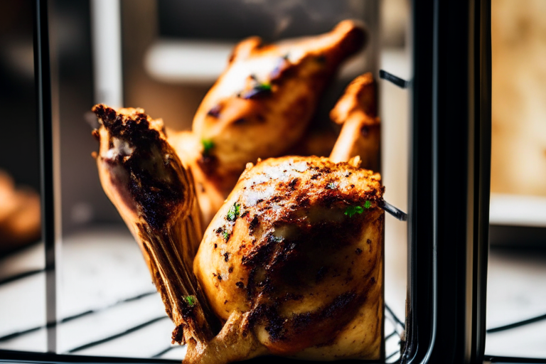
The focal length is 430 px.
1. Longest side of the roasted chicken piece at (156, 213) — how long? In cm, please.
About 10.5 cm
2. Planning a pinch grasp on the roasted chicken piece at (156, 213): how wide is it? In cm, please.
About 3.0 cm
